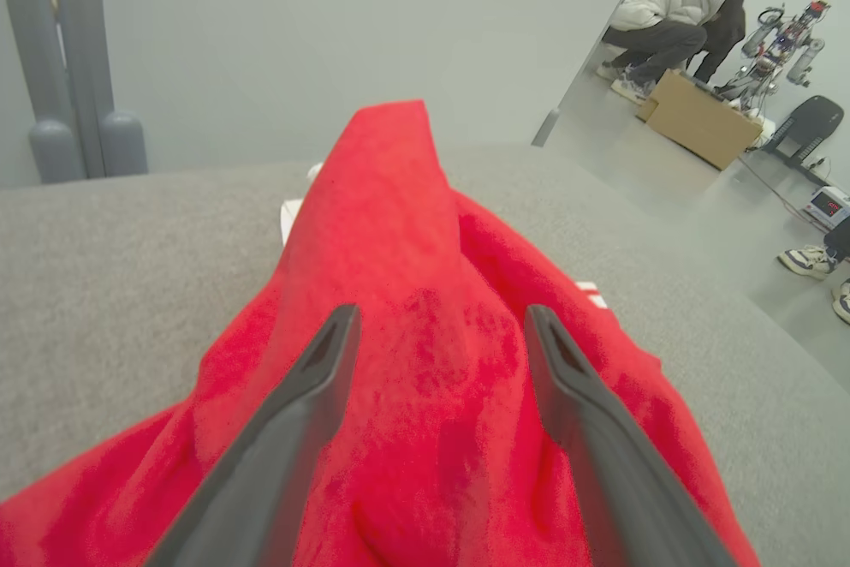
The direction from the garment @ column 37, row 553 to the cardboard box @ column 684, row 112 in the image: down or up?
up
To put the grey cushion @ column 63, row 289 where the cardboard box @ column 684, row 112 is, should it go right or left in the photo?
right
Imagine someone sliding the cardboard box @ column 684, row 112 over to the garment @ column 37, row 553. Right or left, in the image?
left
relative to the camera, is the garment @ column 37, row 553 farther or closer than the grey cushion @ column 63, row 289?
closer
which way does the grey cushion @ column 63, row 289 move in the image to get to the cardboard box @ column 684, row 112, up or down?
up
